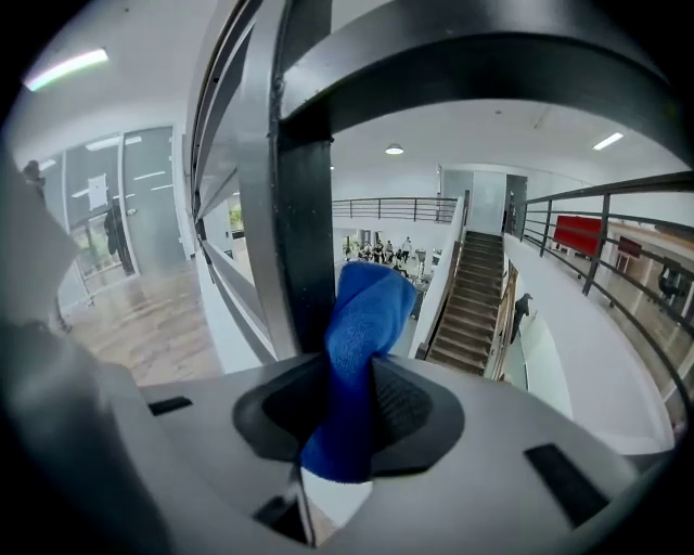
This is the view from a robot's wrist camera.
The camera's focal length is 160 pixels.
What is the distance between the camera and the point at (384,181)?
Approx. 6.090 m.
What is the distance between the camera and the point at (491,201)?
Approx. 4.863 m.
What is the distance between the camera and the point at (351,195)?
Approx. 7.237 m.
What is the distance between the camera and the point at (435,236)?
Approx. 5.307 m.
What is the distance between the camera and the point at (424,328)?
Approx. 2.410 m.
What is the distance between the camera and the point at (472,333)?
Approx. 2.922 m.
